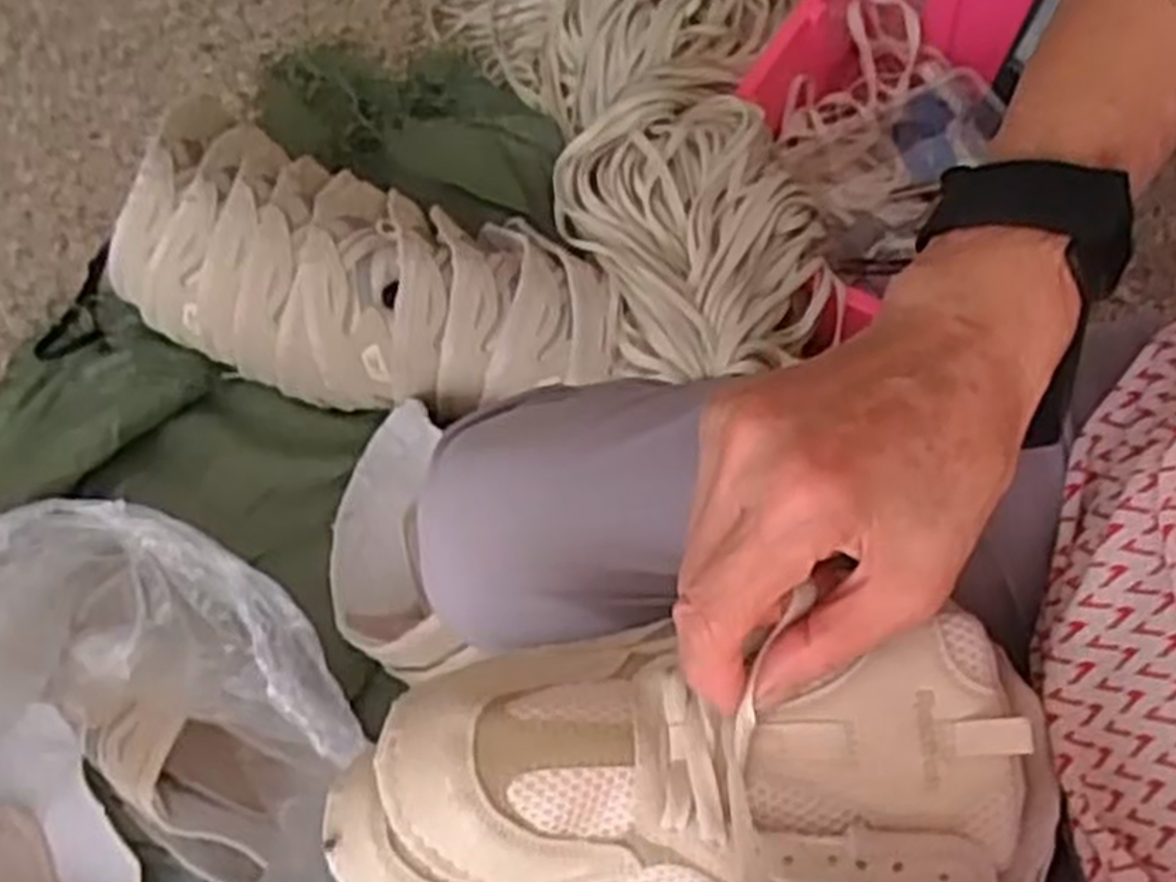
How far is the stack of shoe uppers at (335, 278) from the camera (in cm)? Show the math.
Edge pixels: (133, 179), (622, 374)
True span ≈ 40.2 cm
Apparent span = √((622 − 133)² + (374 − 179)²) = 526 px
Focal length ≈ 1110 px
Distance from the camera = focal length × true span ÷ apparent span = 1110 × 40.2 ÷ 526 = 84.8 cm
